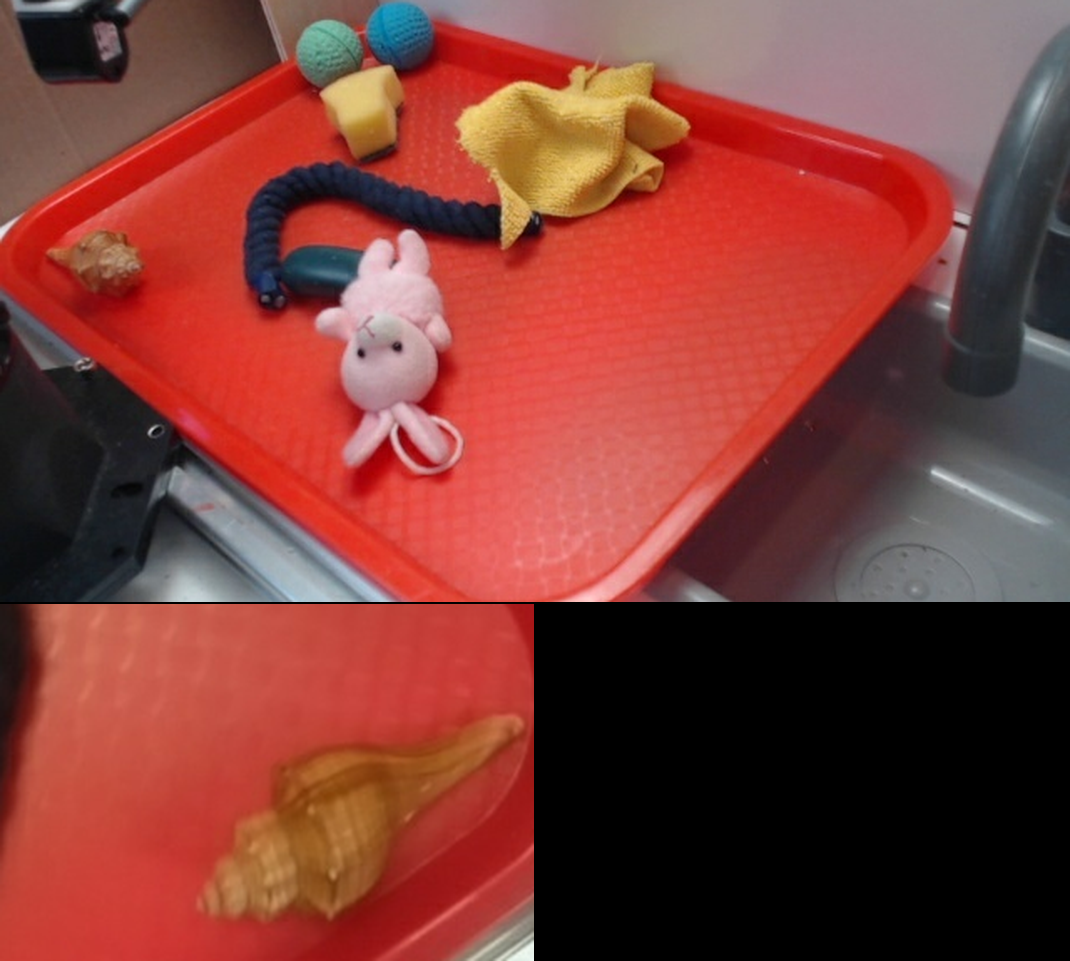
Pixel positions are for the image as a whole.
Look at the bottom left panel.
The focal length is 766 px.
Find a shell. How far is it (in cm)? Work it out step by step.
Pixel: (338, 823)
Edge pixels: (305, 757), (394, 846)
Size in pixels = sqrt((394 - 305)^2 + (846 - 757)^2) = 126 px
Real size ≈ 2.7 cm
Distance = focal length * real size / size in pixels = 766 * 2.7 / 126 = 16.4 cm
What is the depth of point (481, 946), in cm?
18.4
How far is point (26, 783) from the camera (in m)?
0.171
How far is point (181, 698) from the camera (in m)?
0.173
